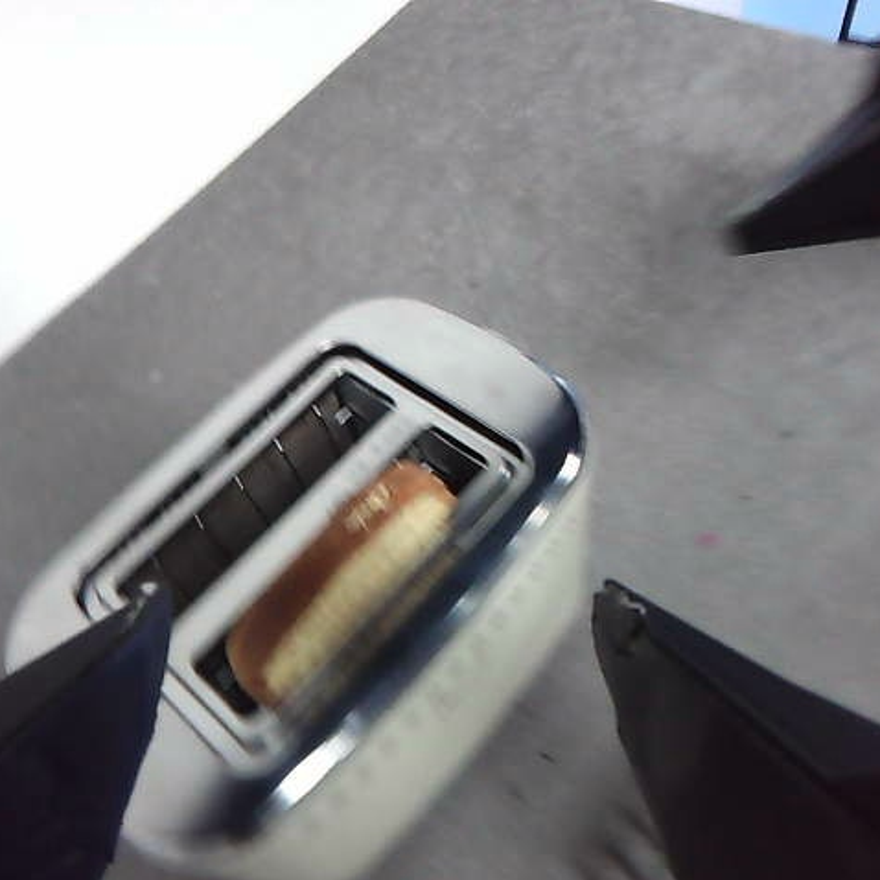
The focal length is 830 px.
- does the bread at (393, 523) fall within 200 mm of gripper tips
- Yes.
- whats the distance to the toaster from the gripper fingers
Tell me briefly.
- 190 mm away.
